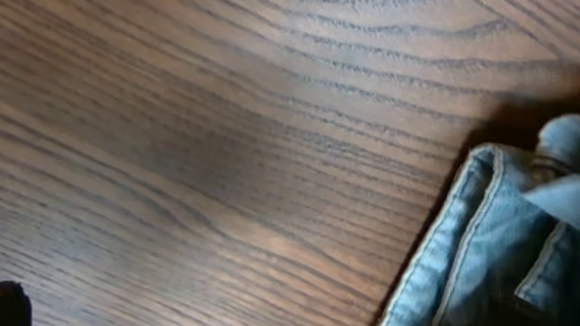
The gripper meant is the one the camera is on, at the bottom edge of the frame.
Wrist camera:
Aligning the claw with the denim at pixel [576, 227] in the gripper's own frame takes 13.7 cm to the right and 5.0 cm down.
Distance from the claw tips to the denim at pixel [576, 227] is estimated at 17.5 cm.
